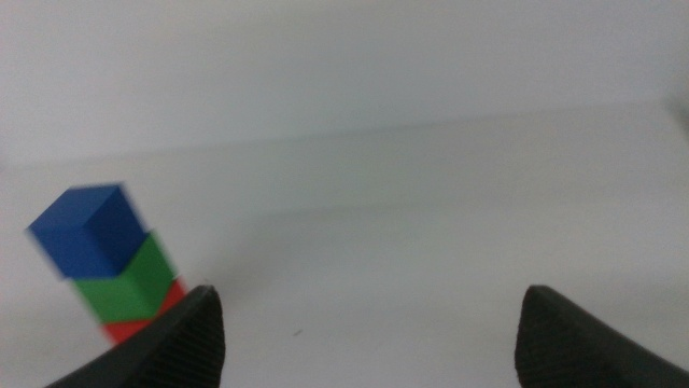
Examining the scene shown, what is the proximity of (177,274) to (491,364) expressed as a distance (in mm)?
316

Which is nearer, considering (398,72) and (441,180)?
(441,180)

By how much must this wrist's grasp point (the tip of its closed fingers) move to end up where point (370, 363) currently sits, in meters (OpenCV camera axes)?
(0.013, 0.100, 0.258)

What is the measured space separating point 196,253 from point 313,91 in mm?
266

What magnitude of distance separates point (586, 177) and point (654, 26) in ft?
0.657

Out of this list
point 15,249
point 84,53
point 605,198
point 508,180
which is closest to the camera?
point 605,198

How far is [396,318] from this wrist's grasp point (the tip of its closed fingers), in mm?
300

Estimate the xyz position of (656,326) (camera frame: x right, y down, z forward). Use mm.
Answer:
(229, 98, 359)

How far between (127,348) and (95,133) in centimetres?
74.0

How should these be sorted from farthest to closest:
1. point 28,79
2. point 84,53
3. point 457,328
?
point 28,79, point 84,53, point 457,328

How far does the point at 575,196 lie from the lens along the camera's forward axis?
0.493 meters

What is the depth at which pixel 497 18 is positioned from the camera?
1.870 ft

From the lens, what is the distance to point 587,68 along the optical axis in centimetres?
59.2

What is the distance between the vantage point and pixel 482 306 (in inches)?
15.77

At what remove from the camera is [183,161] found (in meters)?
0.682

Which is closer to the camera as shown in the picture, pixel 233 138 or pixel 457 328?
pixel 457 328

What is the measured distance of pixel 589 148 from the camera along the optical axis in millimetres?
557

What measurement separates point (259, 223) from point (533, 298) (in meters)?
0.456

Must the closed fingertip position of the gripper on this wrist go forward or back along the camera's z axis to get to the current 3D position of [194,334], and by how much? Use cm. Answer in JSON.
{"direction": "back", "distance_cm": 2.1}

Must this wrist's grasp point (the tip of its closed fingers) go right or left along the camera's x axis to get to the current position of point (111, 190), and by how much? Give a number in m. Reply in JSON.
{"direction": "left", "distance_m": 0.180}

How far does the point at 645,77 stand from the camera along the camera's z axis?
58.7 centimetres

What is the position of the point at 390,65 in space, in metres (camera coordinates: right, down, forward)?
(0.057, -0.162, 0.618)

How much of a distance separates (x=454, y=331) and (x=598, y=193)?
0.224 m

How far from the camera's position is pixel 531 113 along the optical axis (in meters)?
0.636

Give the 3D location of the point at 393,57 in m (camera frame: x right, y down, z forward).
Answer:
(0.061, -0.170, 0.612)

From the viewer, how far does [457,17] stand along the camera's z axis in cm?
57.5

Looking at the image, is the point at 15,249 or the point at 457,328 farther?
the point at 15,249
